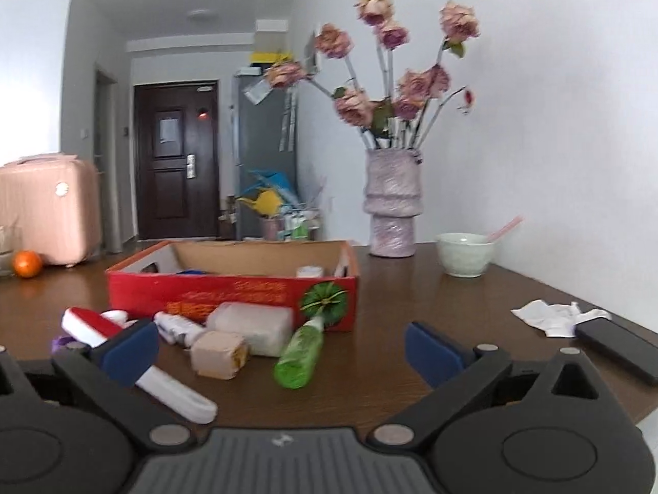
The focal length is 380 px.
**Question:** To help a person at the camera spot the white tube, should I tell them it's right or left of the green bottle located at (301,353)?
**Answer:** left

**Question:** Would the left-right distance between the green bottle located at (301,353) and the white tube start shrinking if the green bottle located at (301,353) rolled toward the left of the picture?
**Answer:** yes

